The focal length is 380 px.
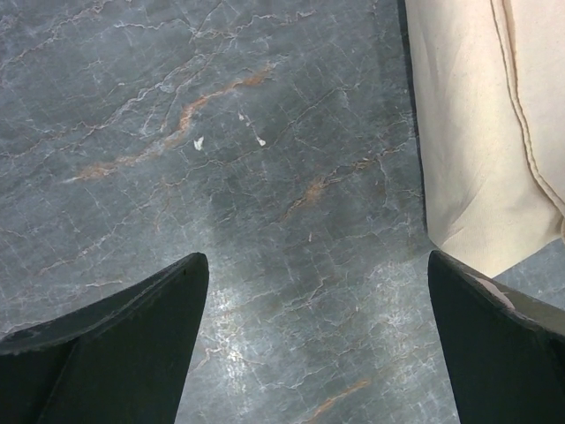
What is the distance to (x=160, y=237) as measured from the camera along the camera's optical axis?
11.87 inches

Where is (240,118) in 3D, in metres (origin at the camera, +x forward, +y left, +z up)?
(0.302, 0.032, 0.073)

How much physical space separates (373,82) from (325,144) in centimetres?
6.6

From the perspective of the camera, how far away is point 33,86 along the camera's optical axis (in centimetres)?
29.2

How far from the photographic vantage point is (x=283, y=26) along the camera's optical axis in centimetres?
30.2

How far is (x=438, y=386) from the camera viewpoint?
32.2cm

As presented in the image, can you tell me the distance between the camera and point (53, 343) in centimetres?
7.2

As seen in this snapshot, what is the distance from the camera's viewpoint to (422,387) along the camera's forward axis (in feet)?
1.05

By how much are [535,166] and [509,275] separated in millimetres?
124

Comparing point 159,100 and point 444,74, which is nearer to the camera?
point 444,74

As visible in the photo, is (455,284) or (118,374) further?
(455,284)

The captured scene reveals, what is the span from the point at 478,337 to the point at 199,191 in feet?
0.79

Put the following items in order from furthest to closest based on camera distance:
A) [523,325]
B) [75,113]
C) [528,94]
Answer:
[75,113]
[528,94]
[523,325]

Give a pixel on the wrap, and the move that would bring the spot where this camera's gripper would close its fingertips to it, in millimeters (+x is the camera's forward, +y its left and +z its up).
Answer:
(506,132), offset (94, -138, 72)

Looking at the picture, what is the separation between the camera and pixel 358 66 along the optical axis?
30.7 centimetres

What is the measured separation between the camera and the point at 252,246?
30.6 cm

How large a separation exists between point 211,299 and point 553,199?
259 mm

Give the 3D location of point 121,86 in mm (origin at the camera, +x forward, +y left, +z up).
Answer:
(296, 119, 93)
